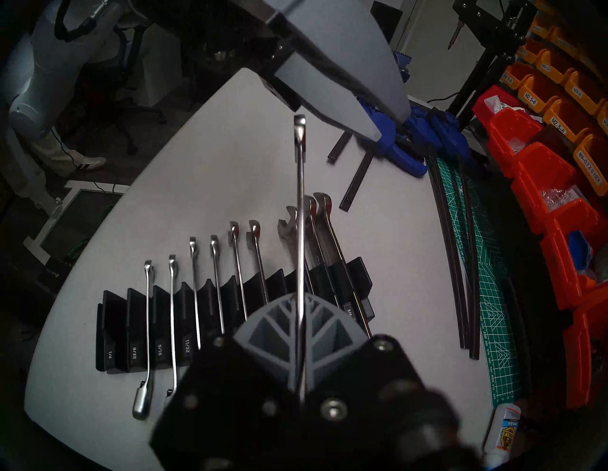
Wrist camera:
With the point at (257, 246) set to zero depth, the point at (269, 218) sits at 0.04 m.
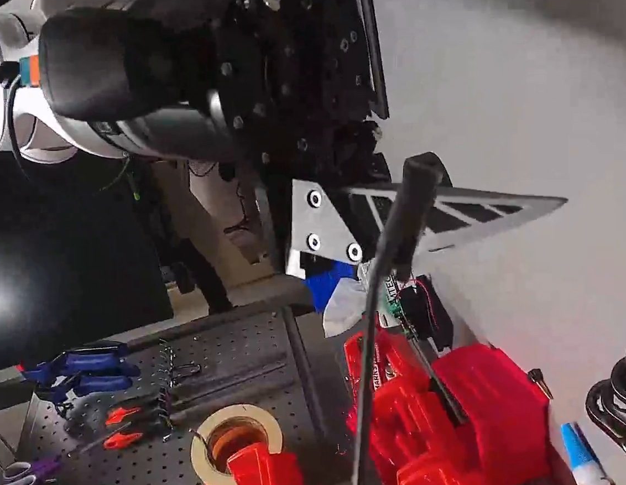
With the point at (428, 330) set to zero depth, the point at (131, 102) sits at -0.59 m.
